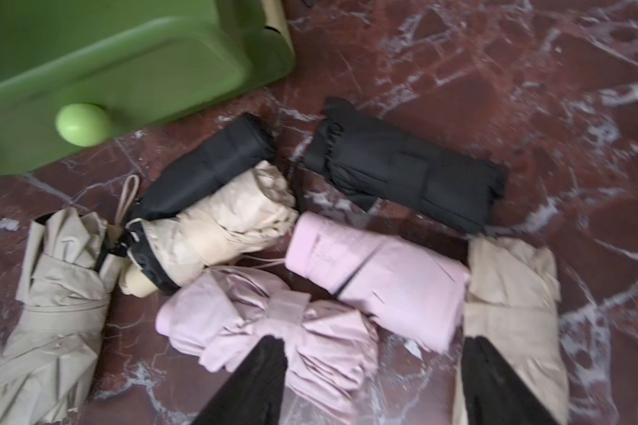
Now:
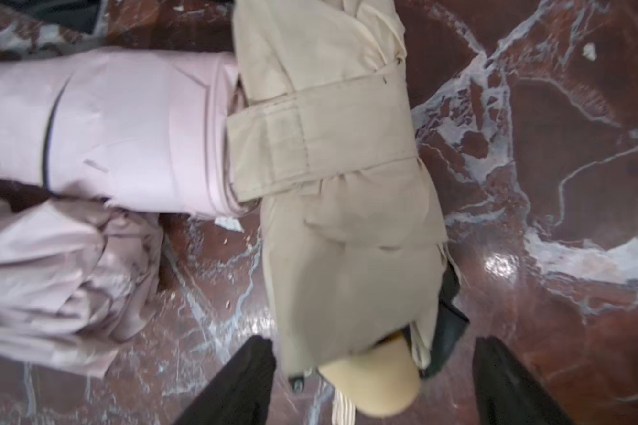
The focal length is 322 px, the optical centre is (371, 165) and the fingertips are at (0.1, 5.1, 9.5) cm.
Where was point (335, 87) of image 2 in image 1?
[529, 310]
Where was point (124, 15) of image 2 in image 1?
[388, 209]
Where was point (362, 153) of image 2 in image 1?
[536, 349]
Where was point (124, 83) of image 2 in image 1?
[408, 261]
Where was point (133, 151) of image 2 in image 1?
[403, 298]
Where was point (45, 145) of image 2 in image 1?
[351, 276]
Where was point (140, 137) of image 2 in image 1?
[410, 293]
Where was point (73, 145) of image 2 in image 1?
[369, 282]
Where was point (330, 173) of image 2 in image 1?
[519, 354]
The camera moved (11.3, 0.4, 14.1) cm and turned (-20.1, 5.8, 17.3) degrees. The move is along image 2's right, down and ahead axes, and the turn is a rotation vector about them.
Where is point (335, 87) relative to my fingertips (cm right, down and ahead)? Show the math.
In image 1: (529, 310)
Lens distortion: small
Without the rotation = (529, 310) rotated by (20.1, -5.8, -17.3) degrees = (498, 144)
Disparity in x = 498 - 335 = 163 px
Pixels from centre = 498 - 371 = 127 px
Depth = (focal length · move right - pixels from centre · move ahead) / disparity = (322 · 11.3 - 127 · 14.1) / 163 = (3638.6 - 1790.7) / 163 = 1847.9 / 163 = 11.3 cm
Right of the camera ≈ -1.3 cm
Down from the camera ≈ -2.5 cm
Offset = (right, down, depth) - fingertips = (-1.3, -2.5, 11.3) - (0.1, 5.1, 9.5) = (-1.4, -7.6, 1.8) cm
Between the fingers? no
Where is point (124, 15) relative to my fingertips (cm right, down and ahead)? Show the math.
In image 1: (388, 209)
Lens distortion: small
Without the rotation = (388, 209) rotated by (20.1, -5.8, -17.3) degrees = (351, 94)
Disparity in x = 351 - 124 = 227 px
Pixels from centre = 351 - 371 = -20 px
Depth = (focal length · move right - pixels from centre · move ahead) / disparity = (322 · 11.3 - (-20) · 14.1) / 227 = (3638.6 - (-282)) / 227 = 3920.6 / 227 = 17.3 cm
Right of the camera ≈ -13.3 cm
Down from the camera ≈ -7.5 cm
Offset = (right, down, depth) - fingertips = (-13.3, -7.5, 17.3) - (0.1, 5.1, 9.5) = (-13.4, -12.6, 7.8) cm
Between the fingers? no
